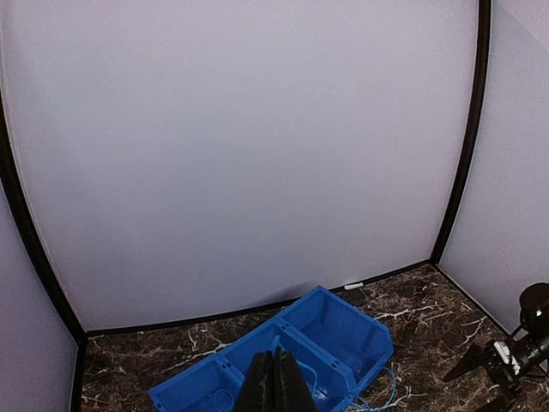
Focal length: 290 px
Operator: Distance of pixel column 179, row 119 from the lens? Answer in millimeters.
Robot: 517 mm
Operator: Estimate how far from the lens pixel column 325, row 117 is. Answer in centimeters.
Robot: 60.5 cm
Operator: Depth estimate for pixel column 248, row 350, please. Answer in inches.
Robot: 22.3 in
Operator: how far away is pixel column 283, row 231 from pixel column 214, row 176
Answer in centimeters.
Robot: 22.3 cm
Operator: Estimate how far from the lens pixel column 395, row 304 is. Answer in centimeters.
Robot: 77.0 cm
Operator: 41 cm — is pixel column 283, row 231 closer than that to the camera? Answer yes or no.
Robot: No
